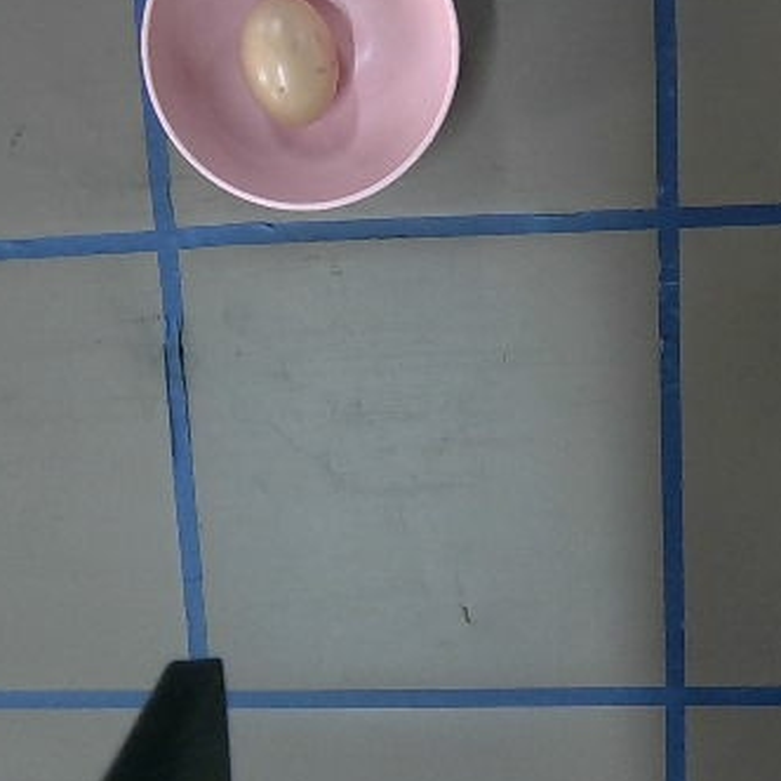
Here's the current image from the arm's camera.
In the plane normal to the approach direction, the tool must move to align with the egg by 0.089 m to the left and 0.127 m up.
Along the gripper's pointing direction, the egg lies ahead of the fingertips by 0.327 m.
